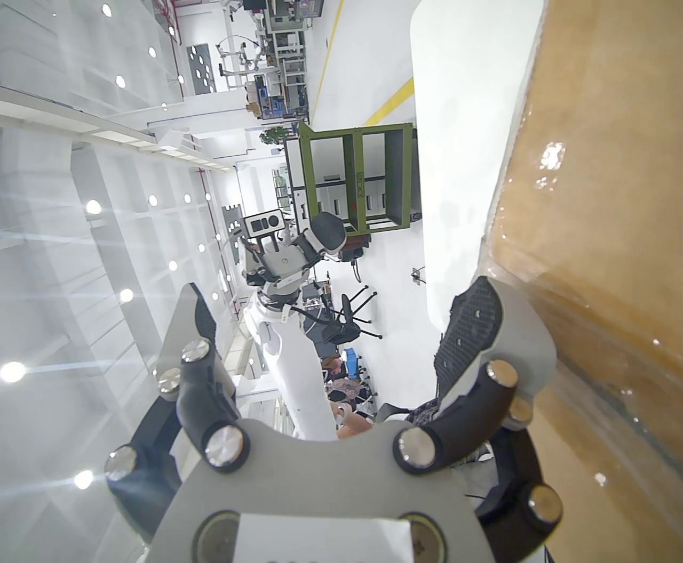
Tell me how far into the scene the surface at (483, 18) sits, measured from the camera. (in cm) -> 27.1 cm, roughly.
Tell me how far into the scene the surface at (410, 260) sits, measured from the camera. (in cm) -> 211.0 cm, roughly.
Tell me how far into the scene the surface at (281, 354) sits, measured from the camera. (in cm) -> 46.4 cm, roughly.
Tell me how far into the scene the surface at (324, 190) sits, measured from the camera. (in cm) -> 187.7 cm, roughly.
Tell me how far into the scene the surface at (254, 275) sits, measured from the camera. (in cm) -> 33.5 cm, roughly.
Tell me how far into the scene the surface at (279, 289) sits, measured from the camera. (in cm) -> 35.9 cm, roughly.
